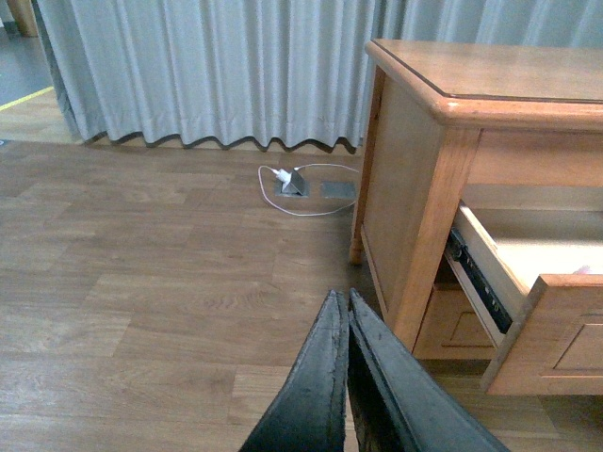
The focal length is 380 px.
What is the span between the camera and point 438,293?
19.71 inches

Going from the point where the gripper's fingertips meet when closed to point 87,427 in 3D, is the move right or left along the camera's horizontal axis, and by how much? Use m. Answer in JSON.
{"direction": "left", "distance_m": 0.351}

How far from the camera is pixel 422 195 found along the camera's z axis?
425mm

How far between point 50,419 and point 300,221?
0.740 metres

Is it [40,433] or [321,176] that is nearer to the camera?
[40,433]

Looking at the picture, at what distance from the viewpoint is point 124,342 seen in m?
0.743

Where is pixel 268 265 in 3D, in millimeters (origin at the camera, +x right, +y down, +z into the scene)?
(-84, 85, 960)

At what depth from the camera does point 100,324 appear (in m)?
0.779

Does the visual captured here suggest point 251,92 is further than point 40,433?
Yes

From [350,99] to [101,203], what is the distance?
94.9 cm

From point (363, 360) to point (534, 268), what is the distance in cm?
48.3

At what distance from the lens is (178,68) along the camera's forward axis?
1.361m

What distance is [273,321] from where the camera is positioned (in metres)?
0.807

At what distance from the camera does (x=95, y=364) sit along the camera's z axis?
27.41 inches

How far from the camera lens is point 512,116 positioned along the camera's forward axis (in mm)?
349

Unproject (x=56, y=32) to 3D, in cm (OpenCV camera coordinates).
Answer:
(-84.2, -68.5, 128.2)

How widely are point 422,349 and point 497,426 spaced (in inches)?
8.03

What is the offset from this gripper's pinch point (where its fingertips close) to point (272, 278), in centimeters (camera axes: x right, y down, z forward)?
(-7.8, 9.3, 81.9)

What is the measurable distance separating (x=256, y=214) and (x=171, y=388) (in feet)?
1.965

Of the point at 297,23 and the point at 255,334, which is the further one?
the point at 297,23

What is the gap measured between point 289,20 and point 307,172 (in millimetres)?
522

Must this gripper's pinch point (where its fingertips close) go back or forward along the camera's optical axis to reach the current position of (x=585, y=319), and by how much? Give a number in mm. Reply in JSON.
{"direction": "forward", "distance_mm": 195}

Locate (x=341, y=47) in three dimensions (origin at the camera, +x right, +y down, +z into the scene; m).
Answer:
(0.143, -0.648, 1.316)

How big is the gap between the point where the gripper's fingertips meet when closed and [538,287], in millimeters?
252

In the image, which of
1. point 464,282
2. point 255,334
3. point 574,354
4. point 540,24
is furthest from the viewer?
point 540,24

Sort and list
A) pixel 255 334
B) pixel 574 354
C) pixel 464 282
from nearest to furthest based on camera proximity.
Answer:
pixel 574 354, pixel 464 282, pixel 255 334

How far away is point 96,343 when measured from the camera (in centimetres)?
73.9
